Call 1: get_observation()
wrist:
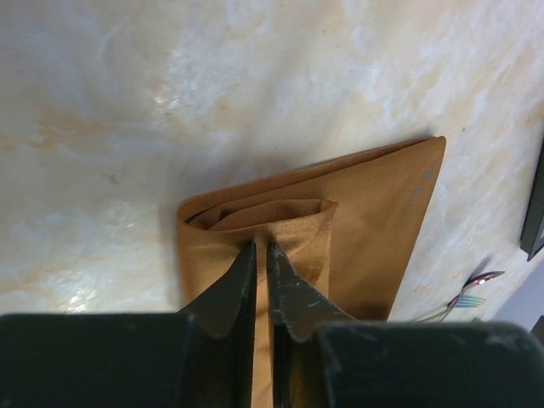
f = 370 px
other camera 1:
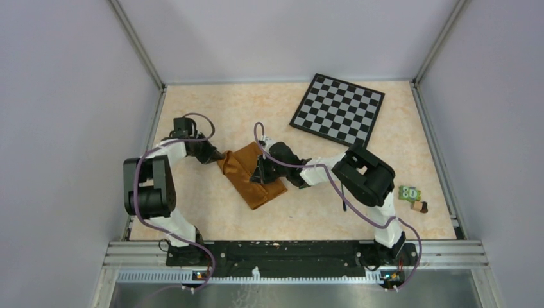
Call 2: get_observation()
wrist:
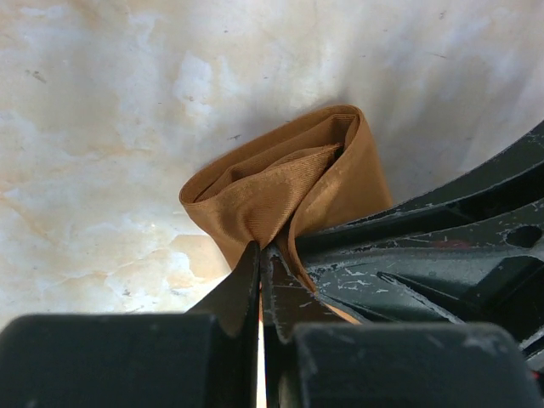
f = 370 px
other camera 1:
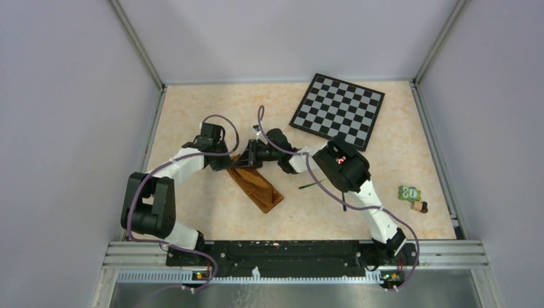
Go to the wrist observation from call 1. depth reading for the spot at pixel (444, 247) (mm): 361
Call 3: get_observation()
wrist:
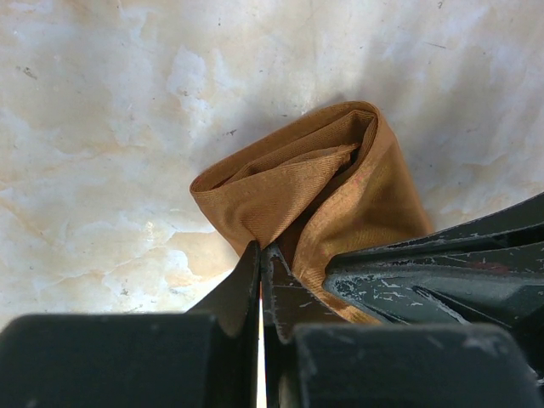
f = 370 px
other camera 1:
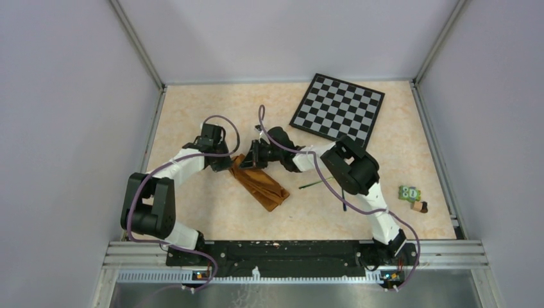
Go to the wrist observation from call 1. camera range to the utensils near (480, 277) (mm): 476
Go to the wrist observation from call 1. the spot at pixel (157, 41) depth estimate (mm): 109
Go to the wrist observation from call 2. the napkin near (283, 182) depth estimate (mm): 138
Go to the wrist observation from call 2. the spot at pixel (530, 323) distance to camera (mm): 122
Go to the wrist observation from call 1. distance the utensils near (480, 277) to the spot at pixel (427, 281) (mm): 136
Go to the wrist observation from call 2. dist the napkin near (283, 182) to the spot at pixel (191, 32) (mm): 65
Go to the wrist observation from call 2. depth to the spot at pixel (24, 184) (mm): 139
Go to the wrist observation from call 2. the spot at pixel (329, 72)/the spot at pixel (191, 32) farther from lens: spot at pixel (329, 72)
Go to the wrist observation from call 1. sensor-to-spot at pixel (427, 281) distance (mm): 390
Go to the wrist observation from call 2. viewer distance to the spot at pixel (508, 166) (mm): 131
